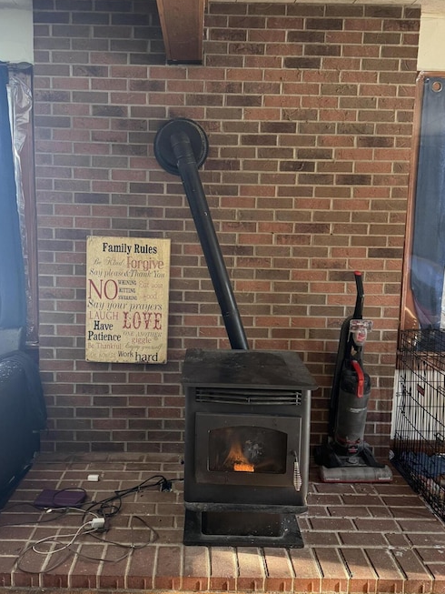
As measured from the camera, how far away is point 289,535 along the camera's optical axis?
2286 millimetres

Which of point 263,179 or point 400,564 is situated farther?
point 263,179

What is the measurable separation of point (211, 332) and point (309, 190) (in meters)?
0.97

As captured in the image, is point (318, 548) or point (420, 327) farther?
point (420, 327)

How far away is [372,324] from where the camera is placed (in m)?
2.95

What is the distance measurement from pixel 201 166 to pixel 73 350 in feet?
4.18

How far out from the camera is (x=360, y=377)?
266cm

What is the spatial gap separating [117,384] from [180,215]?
104cm

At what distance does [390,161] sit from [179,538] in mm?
2213

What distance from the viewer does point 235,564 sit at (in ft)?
6.95

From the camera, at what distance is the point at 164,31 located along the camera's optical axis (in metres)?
2.34

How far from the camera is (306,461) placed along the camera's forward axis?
7.13 ft

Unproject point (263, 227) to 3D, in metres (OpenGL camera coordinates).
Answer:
(0.23, 0.39, -2.91)

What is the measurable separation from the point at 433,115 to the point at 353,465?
2000mm

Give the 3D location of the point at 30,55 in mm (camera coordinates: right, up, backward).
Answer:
(-1095, 1377, -2885)

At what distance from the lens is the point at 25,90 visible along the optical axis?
284 centimetres

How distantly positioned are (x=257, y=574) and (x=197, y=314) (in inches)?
53.9

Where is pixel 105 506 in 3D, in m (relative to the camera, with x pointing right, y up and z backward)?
(-0.56, -1.00, -2.46)

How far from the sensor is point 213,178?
2.86 metres

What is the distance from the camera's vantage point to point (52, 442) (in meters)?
2.99

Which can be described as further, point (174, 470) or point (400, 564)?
point (174, 470)
